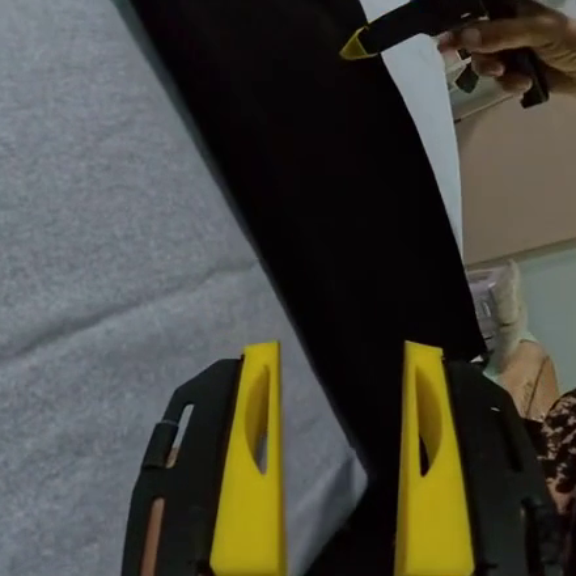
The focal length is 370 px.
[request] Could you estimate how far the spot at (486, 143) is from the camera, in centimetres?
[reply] Approximately 192.3 cm.
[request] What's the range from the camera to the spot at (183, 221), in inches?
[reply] Approximately 7.5 in.
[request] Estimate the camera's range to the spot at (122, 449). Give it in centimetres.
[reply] Approximately 13.9 cm.
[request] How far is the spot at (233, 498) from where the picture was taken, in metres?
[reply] Approximately 0.069 m.
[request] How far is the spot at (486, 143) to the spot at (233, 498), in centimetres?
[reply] Approximately 237.5 cm.
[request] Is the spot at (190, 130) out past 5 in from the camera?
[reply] Yes.
